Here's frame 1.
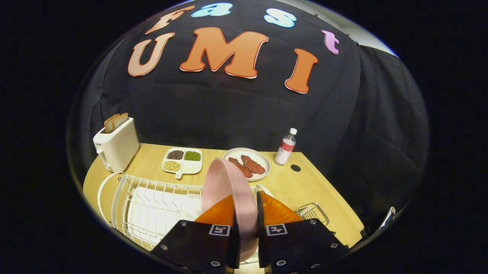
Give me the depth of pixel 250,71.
46.1 centimeters

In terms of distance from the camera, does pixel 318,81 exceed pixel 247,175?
yes

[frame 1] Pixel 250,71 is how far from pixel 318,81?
40.0 centimeters

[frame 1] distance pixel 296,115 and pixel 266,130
19.3 centimeters

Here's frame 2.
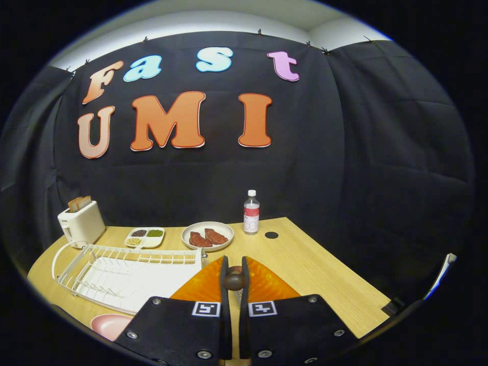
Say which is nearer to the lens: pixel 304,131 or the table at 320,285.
the table at 320,285

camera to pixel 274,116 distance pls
72.9 centimeters

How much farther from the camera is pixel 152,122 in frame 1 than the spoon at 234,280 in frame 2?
38.6 centimeters

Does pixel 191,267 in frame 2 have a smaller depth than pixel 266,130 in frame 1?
yes

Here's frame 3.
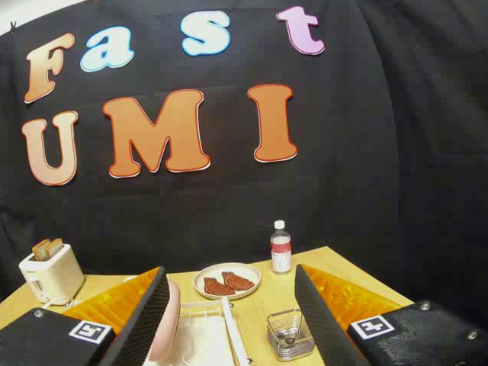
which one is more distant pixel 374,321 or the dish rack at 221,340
the dish rack at 221,340

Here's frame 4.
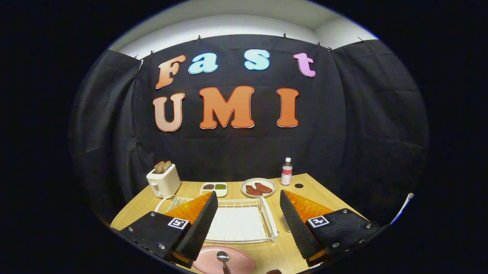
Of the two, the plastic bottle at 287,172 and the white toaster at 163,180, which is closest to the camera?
the white toaster

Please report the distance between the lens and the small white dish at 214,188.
63.4 centimeters

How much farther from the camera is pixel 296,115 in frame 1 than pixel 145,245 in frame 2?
17.1 centimeters

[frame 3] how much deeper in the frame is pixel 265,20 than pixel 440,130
11.0 centimeters

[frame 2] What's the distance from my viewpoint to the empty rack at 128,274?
29.3 centimeters

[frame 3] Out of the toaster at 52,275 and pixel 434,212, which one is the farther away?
pixel 434,212

